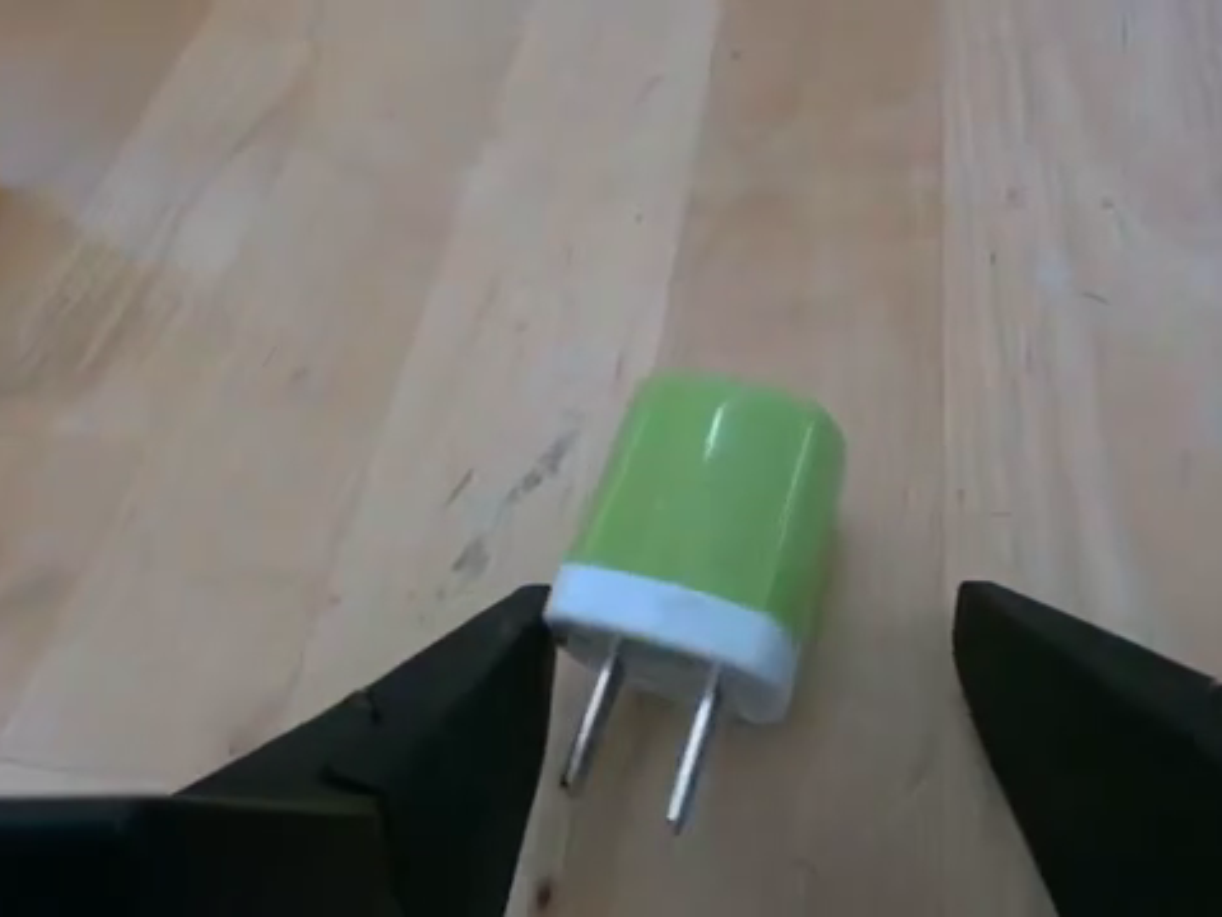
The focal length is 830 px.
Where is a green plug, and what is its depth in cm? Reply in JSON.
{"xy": [701, 533], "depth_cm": 8.7}
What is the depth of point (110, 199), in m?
0.18
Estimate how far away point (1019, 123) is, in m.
0.15
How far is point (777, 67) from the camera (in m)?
0.17
